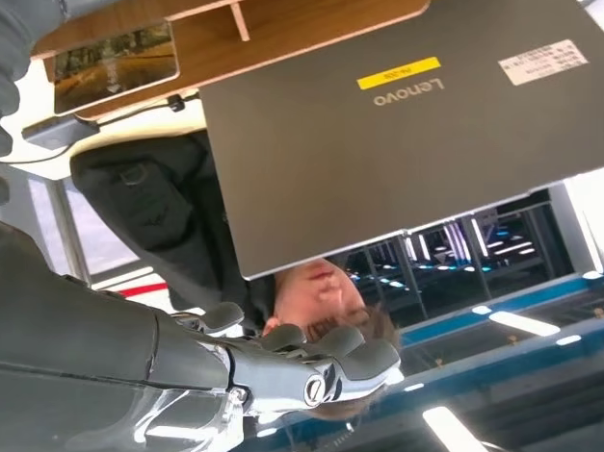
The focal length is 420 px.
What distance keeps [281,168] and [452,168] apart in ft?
0.46

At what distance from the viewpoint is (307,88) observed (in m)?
0.39

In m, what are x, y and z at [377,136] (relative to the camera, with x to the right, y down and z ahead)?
(0.064, -0.077, 0.360)

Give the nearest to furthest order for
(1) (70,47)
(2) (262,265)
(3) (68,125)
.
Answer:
(1) (70,47)
(2) (262,265)
(3) (68,125)

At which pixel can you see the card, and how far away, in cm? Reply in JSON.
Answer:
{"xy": [114, 58], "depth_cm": 18.0}

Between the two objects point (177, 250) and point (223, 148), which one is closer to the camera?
point (223, 148)

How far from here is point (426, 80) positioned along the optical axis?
1.252ft

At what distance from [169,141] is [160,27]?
0.44 m

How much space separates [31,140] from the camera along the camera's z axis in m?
0.47

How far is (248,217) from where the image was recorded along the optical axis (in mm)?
338

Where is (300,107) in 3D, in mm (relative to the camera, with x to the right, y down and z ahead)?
(-2, -109, 382)

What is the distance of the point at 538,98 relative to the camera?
363mm

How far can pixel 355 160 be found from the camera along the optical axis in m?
0.35

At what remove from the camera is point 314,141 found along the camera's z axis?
1.192 ft

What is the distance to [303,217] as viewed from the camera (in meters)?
0.33

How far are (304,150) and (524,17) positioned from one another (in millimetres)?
253

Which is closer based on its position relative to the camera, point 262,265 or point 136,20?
point 136,20

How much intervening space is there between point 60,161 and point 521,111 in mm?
558
